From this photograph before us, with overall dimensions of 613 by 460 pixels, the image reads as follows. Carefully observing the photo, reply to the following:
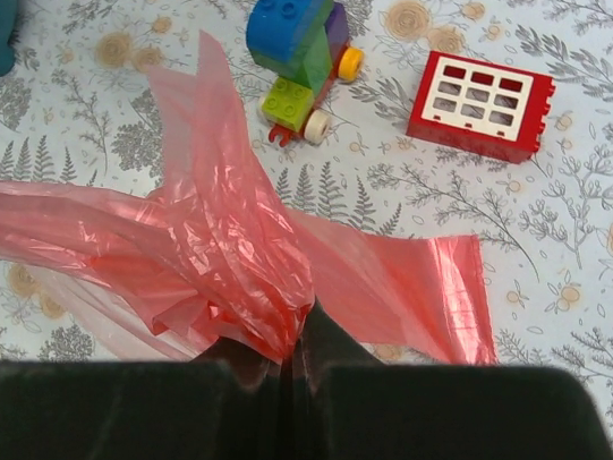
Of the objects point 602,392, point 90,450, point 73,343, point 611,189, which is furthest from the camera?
point 73,343

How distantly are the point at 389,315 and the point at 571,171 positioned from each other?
188mm

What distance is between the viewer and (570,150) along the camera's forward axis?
0.365 metres

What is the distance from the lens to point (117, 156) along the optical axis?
420mm

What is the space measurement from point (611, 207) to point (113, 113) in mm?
446

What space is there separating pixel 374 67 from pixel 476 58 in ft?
0.288

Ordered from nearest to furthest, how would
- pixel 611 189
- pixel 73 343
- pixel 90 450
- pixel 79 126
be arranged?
pixel 90 450 → pixel 611 189 → pixel 73 343 → pixel 79 126

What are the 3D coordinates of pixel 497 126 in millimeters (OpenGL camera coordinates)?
(147, 79, -343)

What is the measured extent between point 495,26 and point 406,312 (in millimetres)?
261

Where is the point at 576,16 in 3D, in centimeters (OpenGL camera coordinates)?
(23.1, 18.3, -38.2)

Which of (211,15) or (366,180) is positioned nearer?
(366,180)

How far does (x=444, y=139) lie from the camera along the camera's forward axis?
36.9 centimetres

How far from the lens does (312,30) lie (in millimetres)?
302

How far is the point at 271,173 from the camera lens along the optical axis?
39.7cm

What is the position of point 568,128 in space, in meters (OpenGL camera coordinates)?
(0.215, 0.083, -0.368)

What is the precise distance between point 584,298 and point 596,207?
7.3 centimetres

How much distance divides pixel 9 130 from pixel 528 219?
19.61 inches

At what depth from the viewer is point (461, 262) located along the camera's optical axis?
1.174ft

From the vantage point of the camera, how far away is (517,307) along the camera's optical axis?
35.1cm

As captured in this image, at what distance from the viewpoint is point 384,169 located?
1.257ft

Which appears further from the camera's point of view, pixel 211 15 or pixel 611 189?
pixel 211 15

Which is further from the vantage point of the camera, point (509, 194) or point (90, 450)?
point (509, 194)

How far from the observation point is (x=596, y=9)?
1.250 feet
